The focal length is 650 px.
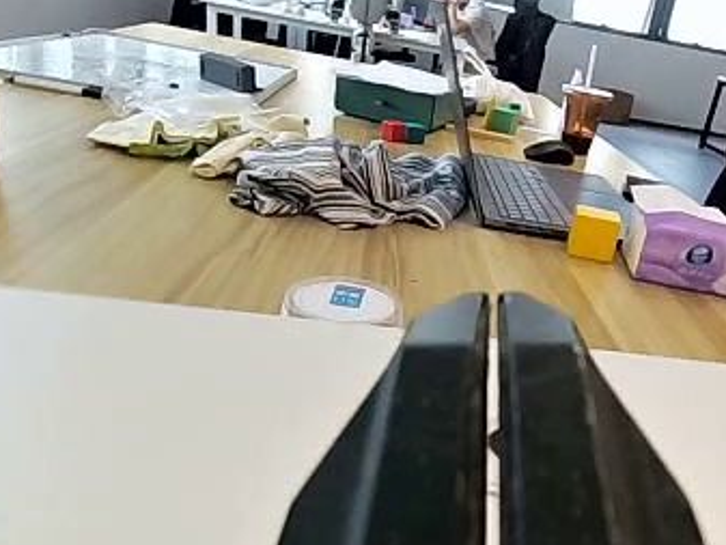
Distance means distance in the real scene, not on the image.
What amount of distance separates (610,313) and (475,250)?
14.6 cm

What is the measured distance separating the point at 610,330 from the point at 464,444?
1.530ft

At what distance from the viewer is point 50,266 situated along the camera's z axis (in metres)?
0.50

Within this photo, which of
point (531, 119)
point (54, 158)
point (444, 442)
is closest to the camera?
point (444, 442)

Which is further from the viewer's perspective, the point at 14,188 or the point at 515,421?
the point at 14,188

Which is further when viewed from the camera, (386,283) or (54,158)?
(54,158)

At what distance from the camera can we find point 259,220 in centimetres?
62.7

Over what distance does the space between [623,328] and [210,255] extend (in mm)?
336

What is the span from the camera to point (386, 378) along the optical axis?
0.243 ft

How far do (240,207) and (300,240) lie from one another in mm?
86

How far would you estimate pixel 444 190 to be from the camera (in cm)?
69.8

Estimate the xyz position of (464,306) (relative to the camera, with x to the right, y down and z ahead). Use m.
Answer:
(0.013, 0.005, 0.086)

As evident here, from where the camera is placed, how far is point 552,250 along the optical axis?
2.069 ft

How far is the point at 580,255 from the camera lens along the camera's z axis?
623 millimetres

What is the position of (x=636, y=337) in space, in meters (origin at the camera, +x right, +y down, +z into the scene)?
(0.211, 0.051, 0.480)

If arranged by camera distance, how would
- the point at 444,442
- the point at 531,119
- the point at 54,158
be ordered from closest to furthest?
the point at 444,442, the point at 54,158, the point at 531,119

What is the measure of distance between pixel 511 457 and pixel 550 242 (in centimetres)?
62.0

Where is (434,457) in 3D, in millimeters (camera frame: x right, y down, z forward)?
(7, 18, 62)

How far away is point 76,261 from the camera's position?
512 millimetres

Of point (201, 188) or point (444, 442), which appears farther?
point (201, 188)

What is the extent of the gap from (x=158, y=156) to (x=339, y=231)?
0.845ft

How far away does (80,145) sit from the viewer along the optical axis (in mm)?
764

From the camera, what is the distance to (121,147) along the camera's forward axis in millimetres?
768
